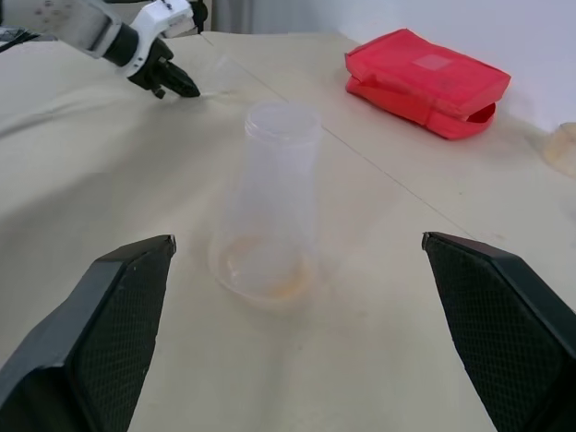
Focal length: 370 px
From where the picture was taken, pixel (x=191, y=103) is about 51.4 cm away.
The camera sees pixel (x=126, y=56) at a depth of 42.7 cm.
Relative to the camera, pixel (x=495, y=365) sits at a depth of 7.1 cm.
